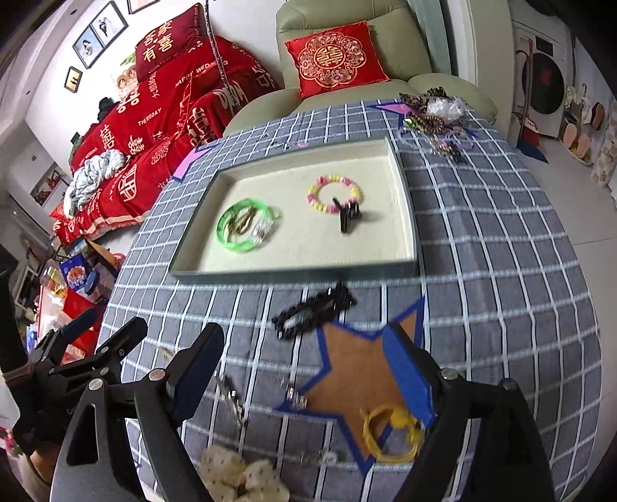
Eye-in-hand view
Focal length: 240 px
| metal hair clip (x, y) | column 231, row 397 |
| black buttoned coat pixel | Can't see any black buttoned coat. |
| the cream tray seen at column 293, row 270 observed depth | 219 millimetres. |
